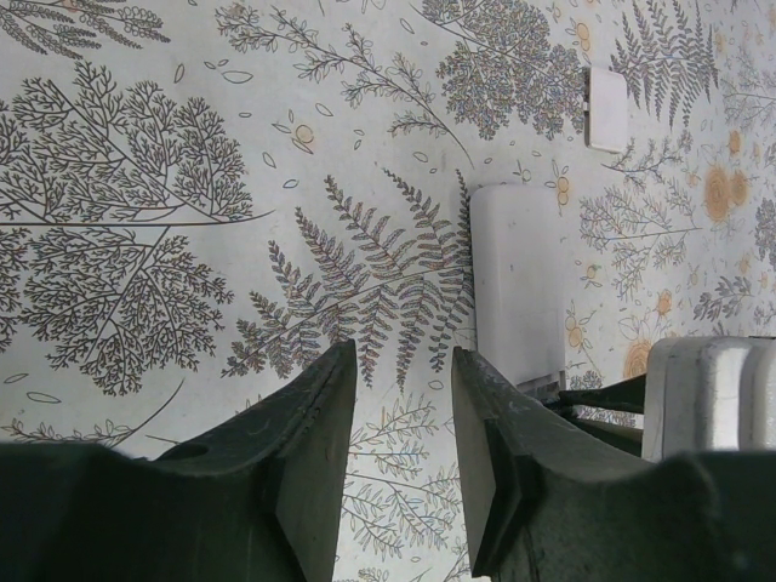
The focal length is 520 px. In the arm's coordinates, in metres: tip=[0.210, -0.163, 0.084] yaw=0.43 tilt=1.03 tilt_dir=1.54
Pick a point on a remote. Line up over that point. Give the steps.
Remote: at (517, 283)
Where the gripper would land: (295, 342)
Error right in the image: about 0.107 m
Error up in the image: about 0.026 m
Image right, in the arm's axes = (cos(yaw), sin(yaw)) = (cos(0.43), sin(0.43)) = (0.909, 0.417)
Image up, in the arm's axes = (-sin(yaw), cos(yaw)) = (-0.417, 0.909)
Move = error right * image right + error up * image up = 0.107 * (0.909, 0.417) + 0.026 * (-0.417, 0.909) = (0.086, 0.068) m
Target = tip + move = (0.210, -0.163) + (0.086, 0.068) = (0.296, -0.095) m
Distance to move = sqrt(0.086^2 + 0.068^2) = 0.110 m
Lined up already (within 0.02 m)? 0.110 >= 0.02, so no
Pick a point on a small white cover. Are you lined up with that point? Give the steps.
Small white cover: at (604, 107)
Where the gripper would land: (295, 342)
Error right in the image: about 0.198 m
Error up in the image: about 0.136 m
Image right, in the arm's axes = (cos(yaw), sin(yaw)) = (cos(0.43), sin(0.43)) = (0.909, 0.417)
Image up, in the arm's axes = (-sin(yaw), cos(yaw)) = (-0.417, 0.909)
Move = error right * image right + error up * image up = 0.198 * (0.909, 0.417) + 0.136 * (-0.417, 0.909) = (0.123, 0.206) m
Target = tip + move = (0.210, -0.163) + (0.123, 0.206) = (0.333, 0.043) m
Distance to move = sqrt(0.123^2 + 0.206^2) = 0.240 m
Lined up (within 0.02 m)? 0.240 >= 0.02, so no
